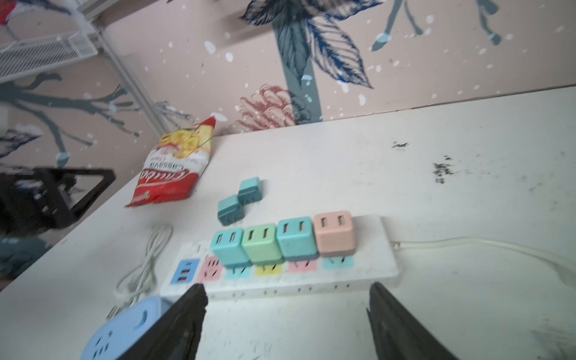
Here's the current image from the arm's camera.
If this photo were printed on thin paper and viewed through the back against a light, would the pink socket at pixel [212, 268] appear to the right or left of the long power strip at pixel [373, 265]?
right
If you cropped inward from the left edge of this photo, which would be cut off first, the pink socket at pixel [212, 268] or the long power strip at pixel [373, 265]?
the pink socket
